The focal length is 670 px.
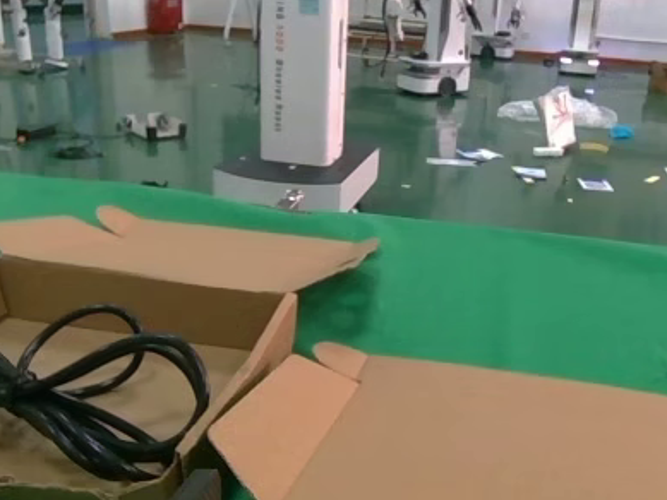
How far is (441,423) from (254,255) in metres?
0.28

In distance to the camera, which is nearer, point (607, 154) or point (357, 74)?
point (607, 154)

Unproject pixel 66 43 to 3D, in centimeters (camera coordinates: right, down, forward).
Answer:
(-261.4, -203.6, 675.7)

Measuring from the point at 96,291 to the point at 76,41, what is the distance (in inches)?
280.76

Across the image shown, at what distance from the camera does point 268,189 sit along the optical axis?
251.3 cm

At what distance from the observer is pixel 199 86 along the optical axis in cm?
557.5

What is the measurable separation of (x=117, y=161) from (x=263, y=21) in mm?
1586

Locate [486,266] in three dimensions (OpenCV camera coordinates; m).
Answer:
(0.156, 0.017, 0.680)

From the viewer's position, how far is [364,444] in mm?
379

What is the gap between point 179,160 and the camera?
12.467ft

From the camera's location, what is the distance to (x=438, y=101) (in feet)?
17.64

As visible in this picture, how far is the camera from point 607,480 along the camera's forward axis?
0.36m

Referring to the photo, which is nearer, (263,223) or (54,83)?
(263,223)

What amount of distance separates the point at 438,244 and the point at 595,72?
625.0 centimetres

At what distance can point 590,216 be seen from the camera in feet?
10.29

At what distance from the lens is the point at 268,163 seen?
2726 mm

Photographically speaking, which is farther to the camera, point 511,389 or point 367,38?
point 367,38

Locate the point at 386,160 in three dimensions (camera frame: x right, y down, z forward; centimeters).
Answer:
(31.1, -52.4, 387.4)

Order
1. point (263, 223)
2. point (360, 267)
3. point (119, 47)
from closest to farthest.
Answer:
point (360, 267), point (263, 223), point (119, 47)

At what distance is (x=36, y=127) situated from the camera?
4.33 metres

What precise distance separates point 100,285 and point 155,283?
4.6 cm

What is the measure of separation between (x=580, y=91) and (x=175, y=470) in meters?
5.93

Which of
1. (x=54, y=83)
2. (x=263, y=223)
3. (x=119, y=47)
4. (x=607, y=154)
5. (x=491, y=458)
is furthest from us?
(x=119, y=47)
